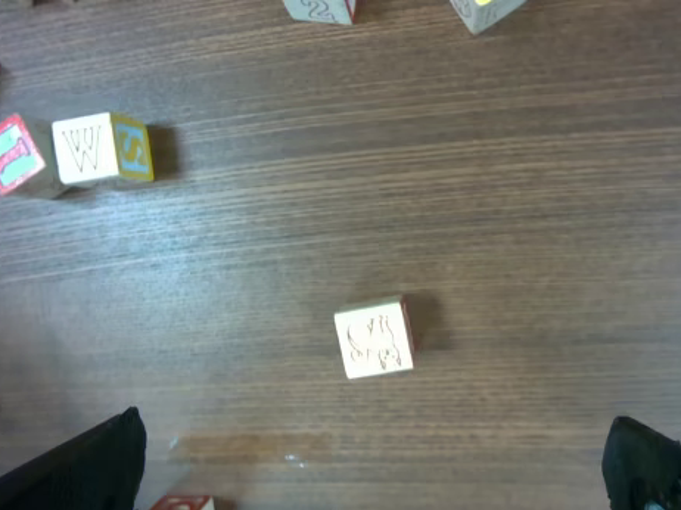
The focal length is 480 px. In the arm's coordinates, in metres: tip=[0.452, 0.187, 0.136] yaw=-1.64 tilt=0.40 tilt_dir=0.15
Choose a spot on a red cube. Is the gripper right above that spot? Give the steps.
Red cube: at (9, 155)
Spot straight below the gripper: (399, 334)
Gap right in the picture ≈ -0.187 m
Gap up in the picture ≈ 0.080 m
Picture right, in the arm's axes = (cos(yaw), sin(yaw)) = (cos(-1.64), sin(-1.64)) = (-0.069, -0.998)
Picture up, in the arm's axes = (-sin(yaw), cos(yaw)) = (0.998, -0.069)
Move = gap right × picture right + gap up × picture up = -0.187 × (-0.069, -0.998) + 0.080 × (0.998, -0.069) = (0.093, 0.181) m
Target = tip + move = (0.452, 0.187) + (0.093, 0.181) = (0.545, 0.368) m
Distance to move = √(0.093² + 0.181²) = 0.203 m
Lined up (within 0.02 m)? 0.203 ≥ 0.02, so no
